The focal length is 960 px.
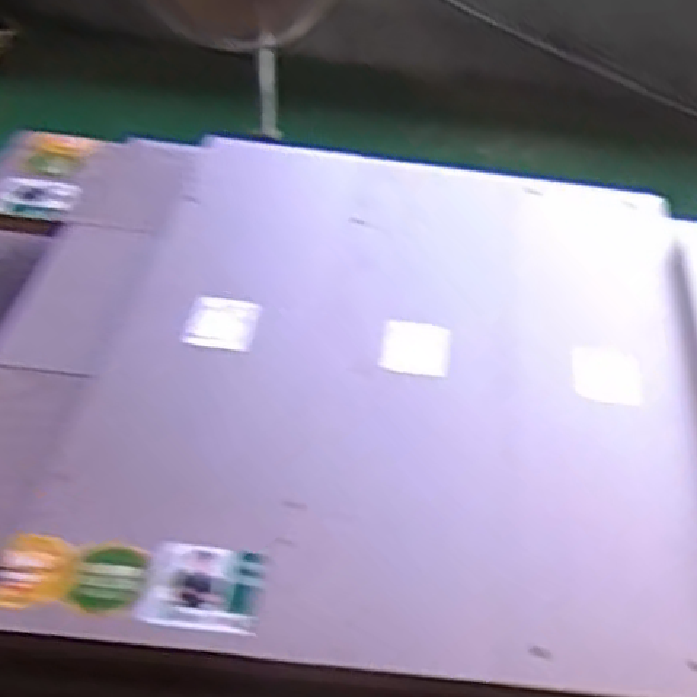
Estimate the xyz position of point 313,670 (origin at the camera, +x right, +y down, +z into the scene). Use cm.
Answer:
(-2.1, 18.3, 53.6)

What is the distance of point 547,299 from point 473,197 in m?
0.176

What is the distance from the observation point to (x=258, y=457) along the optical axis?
0.666m

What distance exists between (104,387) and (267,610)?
24.5 centimetres

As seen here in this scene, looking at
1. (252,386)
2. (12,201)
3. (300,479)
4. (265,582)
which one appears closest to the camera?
(265,582)

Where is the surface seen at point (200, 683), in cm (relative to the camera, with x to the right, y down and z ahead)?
(-10.4, 23.4, 66.2)

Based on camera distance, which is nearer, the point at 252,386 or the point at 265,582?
the point at 265,582

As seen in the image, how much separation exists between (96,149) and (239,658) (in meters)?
0.707

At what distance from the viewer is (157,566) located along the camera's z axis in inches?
23.00

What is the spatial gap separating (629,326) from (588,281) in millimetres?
65

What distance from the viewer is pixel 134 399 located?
71.4cm

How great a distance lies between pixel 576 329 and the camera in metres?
0.792

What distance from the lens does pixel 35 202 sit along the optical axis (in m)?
0.982

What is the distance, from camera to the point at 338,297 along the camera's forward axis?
81.6cm

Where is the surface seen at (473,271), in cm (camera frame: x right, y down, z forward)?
(11.0, -6.6, 85.2)

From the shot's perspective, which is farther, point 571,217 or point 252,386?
point 571,217

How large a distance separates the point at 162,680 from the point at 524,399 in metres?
0.335

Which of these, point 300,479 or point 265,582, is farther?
point 300,479

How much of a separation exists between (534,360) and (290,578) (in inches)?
11.37

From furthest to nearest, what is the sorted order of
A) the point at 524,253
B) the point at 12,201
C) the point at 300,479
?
the point at 12,201
the point at 524,253
the point at 300,479

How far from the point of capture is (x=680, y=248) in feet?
2.953

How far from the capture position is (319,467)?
0.661 m

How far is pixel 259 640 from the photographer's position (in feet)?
1.766
